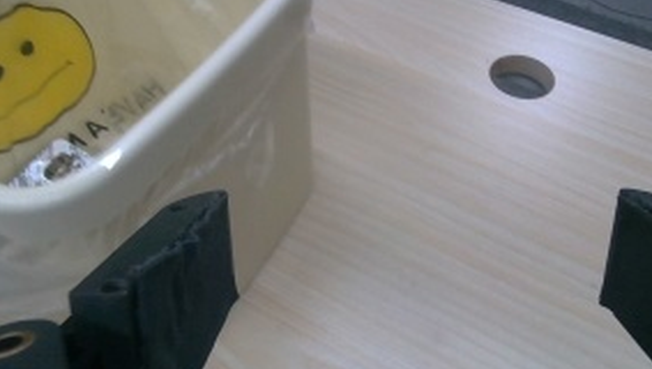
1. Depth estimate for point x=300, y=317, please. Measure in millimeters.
Depth: 276 mm.
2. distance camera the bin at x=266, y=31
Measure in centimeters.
It's roughly 19.3 cm from the lens.
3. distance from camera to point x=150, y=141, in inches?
The depth is 6.3 in.
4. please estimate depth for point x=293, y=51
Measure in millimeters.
223 mm from the camera.
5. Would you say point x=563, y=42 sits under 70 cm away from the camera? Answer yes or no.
Yes.
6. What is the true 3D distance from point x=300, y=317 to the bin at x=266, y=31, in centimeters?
15.5 cm
